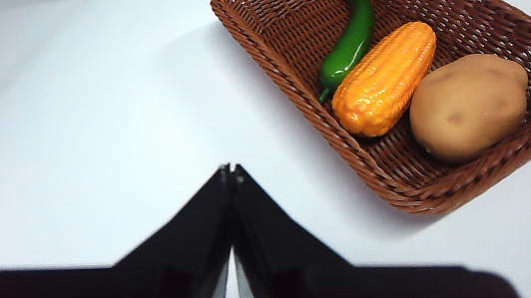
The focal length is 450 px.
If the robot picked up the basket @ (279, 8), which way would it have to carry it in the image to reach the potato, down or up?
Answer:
down
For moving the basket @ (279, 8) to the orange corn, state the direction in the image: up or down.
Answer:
down
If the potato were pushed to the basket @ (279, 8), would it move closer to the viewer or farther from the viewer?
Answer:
farther
